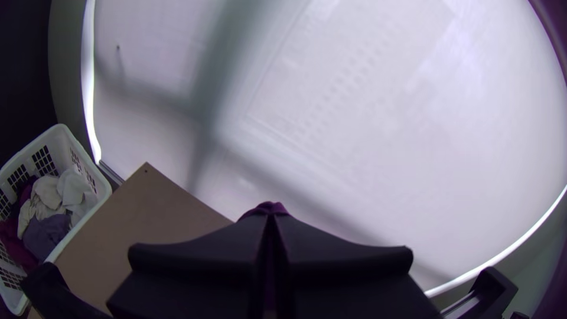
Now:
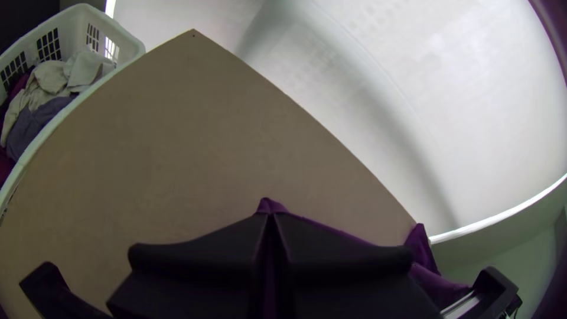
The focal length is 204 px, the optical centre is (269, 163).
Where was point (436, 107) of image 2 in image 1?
[386, 205]
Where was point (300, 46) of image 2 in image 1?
[235, 172]
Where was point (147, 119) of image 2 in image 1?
[115, 258]
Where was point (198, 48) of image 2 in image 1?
[149, 187]
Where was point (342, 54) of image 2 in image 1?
[273, 177]
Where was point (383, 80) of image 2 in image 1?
[319, 193]
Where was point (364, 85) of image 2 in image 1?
[302, 200]
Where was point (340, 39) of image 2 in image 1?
[267, 164]
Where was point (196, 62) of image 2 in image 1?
[147, 203]
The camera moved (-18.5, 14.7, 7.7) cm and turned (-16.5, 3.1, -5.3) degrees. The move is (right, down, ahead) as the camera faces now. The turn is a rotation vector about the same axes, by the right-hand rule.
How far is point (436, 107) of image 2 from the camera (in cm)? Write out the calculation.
Same point in image 1: (386, 205)
Lens distortion: too large to triangulate
Estimated depth ≈ 39.0 cm
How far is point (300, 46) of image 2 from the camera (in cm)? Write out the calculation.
Same point in image 1: (235, 172)
Lens distortion: too large to triangulate
Estimated depth ≈ 42.7 cm
